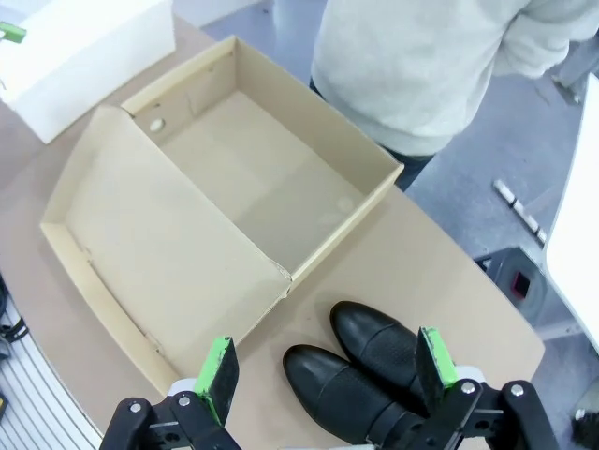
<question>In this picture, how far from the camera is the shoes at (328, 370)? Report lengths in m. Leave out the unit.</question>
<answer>0.394</answer>
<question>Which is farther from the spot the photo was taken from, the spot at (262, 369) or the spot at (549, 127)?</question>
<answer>spot at (549, 127)</answer>
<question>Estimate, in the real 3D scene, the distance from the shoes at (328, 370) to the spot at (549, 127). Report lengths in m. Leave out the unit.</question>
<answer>2.575</answer>
